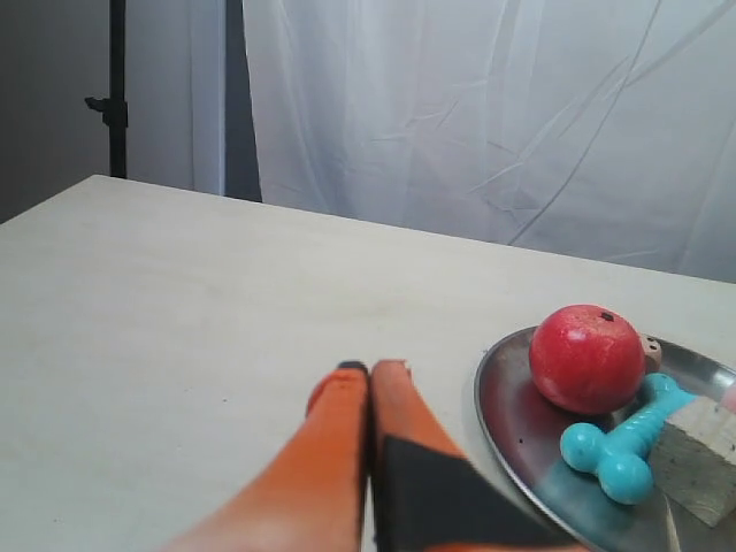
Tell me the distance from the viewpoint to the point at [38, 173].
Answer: Maybe 41.5 inches.
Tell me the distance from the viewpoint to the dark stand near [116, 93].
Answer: Maybe 30.1 inches.
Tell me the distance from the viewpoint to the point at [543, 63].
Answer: Maybe 30.3 inches.
